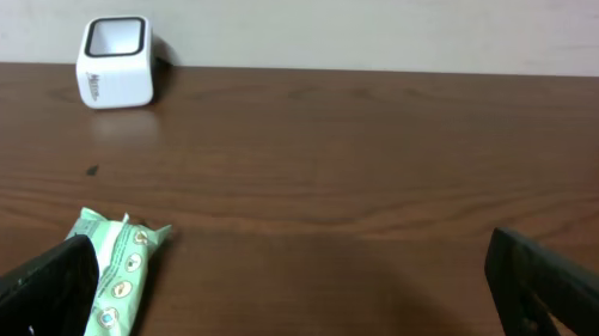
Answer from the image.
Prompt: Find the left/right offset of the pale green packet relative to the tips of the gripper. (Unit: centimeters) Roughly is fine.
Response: 11 cm left

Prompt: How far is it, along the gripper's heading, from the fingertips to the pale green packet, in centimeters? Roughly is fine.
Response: 13 cm

